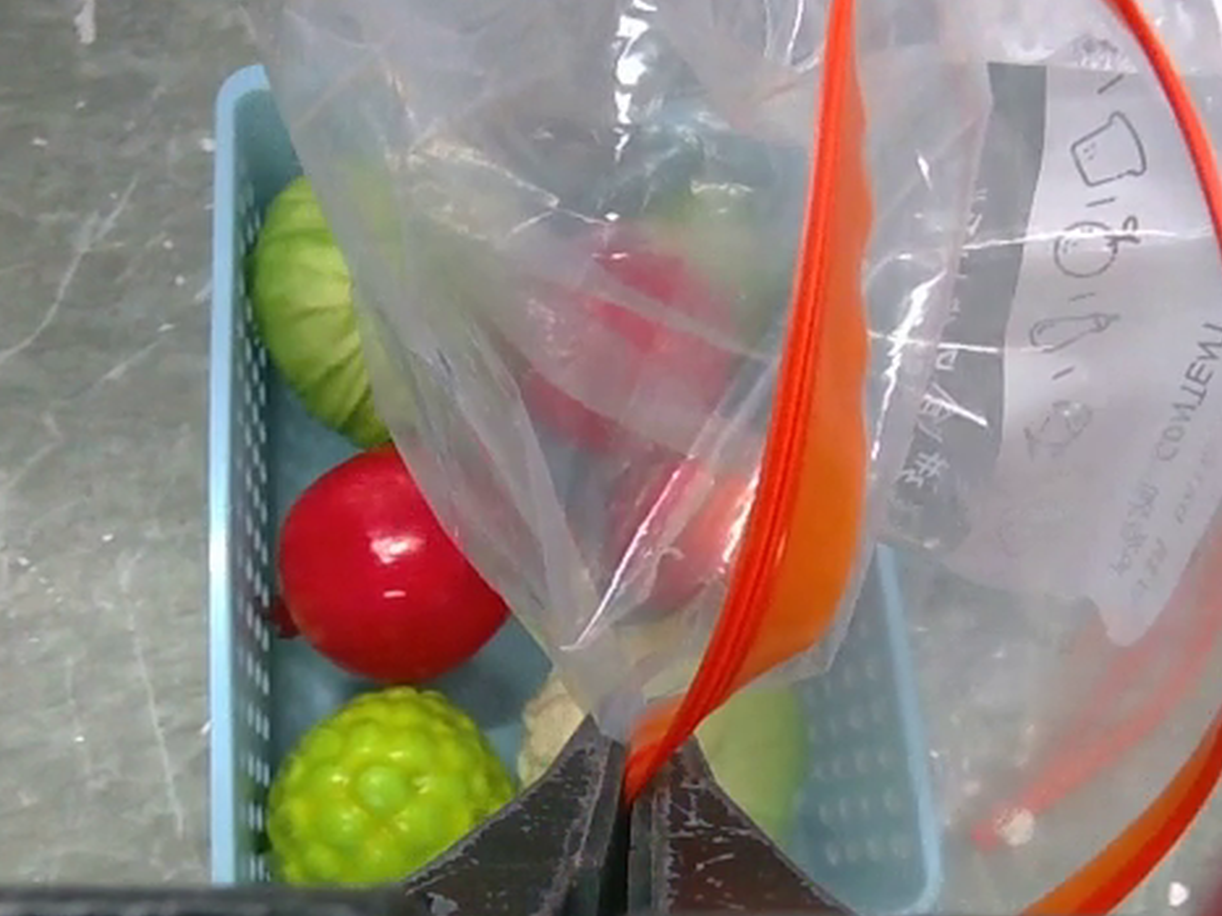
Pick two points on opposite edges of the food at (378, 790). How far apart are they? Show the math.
Physical span ~ 6.9 cm
Opposite edges: (273, 865), (471, 724)
Span in the image = sqrt((471 - 273)**2 + (865 - 724)**2) = 243 px
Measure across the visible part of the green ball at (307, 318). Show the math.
Physical span ~ 7.4 cm
Opposite edges: (278, 194), (334, 428)
Span in the image = sqrt((334 - 278)**2 + (428 - 194)**2) = 241 px
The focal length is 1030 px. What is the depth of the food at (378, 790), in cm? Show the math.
Distance from the camera = focal length * physical span / span in the image = 1030 * 6.9 / 243 = 29.2 cm
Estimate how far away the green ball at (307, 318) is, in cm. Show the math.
Distance from the camera = focal length * physical span / span in the image = 1030 * 7.4 / 241 = 31.6 cm
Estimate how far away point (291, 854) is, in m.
0.291
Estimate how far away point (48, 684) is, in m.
0.335
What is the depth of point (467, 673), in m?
0.373
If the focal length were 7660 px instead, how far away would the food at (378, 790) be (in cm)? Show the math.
Distance from the camera = focal length * physical span / span in the image = 7660 * 6.9 / 243 = 217.5 cm
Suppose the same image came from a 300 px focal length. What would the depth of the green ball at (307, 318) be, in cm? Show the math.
Distance from the camera = focal length * physical span / span in the image = 300 * 7.4 / 241 = 9.2 cm
